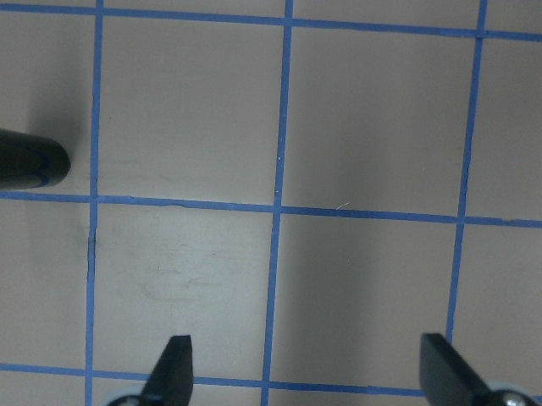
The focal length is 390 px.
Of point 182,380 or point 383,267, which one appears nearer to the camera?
point 182,380

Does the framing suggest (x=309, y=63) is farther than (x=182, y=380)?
Yes

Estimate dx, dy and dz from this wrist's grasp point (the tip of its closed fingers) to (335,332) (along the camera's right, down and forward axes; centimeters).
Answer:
(7.0, 11.7, 36.6)

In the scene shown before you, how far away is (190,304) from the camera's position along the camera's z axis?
526 millimetres

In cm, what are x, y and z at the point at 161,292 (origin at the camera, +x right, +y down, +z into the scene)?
(-15.2, 12.1, 52.5)

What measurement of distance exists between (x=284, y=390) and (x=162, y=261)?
0.241 meters

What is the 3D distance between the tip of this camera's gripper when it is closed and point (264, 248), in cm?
36.0

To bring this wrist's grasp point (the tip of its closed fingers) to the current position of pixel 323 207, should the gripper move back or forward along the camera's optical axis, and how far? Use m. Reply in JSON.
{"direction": "forward", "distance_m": 0.355}

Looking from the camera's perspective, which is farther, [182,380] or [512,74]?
[512,74]

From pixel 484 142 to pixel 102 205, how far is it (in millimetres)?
508

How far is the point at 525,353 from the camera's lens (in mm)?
527

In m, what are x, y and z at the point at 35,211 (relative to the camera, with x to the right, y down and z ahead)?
(-0.317, 0.013, 0.519)

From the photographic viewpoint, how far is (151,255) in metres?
0.522

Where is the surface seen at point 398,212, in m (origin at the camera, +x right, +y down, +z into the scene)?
(0.163, 0.014, 0.515)

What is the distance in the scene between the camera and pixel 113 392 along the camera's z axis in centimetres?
53.5

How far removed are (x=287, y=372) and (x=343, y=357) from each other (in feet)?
0.257

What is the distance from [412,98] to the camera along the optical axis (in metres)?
0.505

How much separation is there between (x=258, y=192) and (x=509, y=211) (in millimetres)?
331

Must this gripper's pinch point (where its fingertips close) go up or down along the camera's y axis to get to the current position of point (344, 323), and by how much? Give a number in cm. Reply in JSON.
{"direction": "down", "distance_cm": 10.4}

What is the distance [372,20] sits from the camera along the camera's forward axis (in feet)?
1.635

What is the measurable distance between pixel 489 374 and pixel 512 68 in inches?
16.02

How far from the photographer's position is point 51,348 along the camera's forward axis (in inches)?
20.90

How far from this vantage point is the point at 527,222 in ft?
1.691

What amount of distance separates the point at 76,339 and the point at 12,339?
8.9 cm

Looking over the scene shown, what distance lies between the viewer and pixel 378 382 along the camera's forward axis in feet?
1.740
